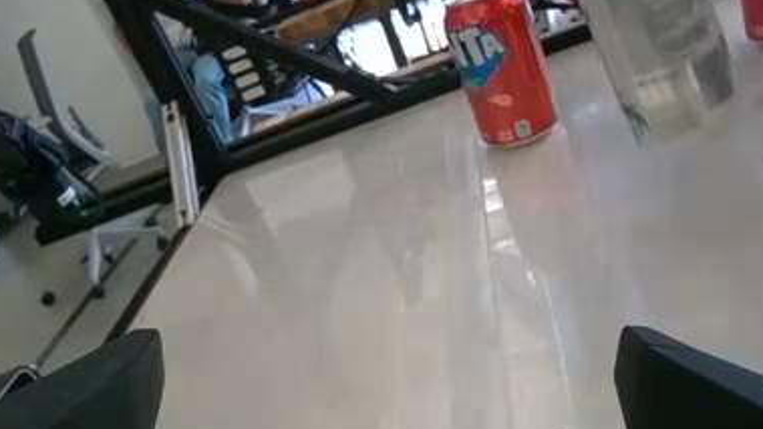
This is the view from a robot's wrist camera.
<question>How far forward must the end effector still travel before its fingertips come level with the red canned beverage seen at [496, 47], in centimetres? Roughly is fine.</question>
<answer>43 cm.</answer>
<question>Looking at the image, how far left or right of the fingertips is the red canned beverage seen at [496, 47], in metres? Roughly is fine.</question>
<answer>0.11 m to the right.</answer>
